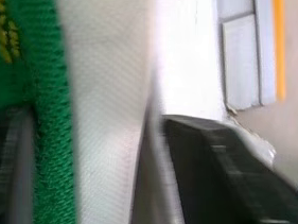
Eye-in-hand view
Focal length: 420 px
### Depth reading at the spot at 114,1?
approx. 9.1 cm

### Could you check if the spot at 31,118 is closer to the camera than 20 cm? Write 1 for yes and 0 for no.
1

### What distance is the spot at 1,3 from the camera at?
approx. 9.2 cm

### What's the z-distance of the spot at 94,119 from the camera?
approx. 10.1 cm

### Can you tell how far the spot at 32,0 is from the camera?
approx. 8.5 cm

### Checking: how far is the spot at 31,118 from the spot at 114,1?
approx. 3.3 cm

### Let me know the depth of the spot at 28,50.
approx. 9.2 cm

